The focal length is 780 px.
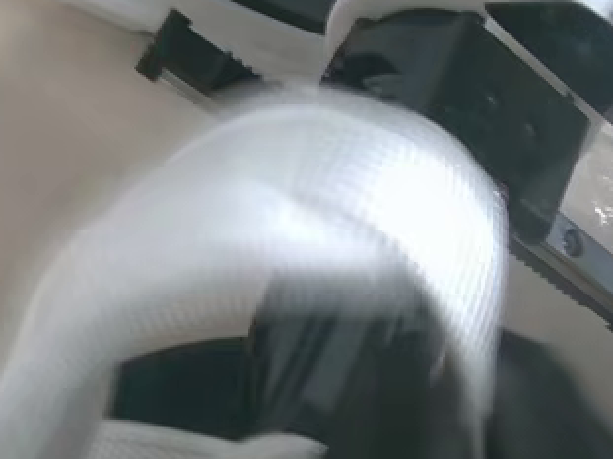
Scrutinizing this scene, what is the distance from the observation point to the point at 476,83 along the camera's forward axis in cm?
14.6

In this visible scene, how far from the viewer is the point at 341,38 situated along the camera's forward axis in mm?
175

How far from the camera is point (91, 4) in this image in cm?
25.8

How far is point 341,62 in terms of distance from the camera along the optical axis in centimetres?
16.6

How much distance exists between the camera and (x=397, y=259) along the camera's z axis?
74 mm

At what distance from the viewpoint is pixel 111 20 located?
0.863 ft

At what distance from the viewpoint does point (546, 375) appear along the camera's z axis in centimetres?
7.2

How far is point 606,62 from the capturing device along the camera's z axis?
11.0 centimetres
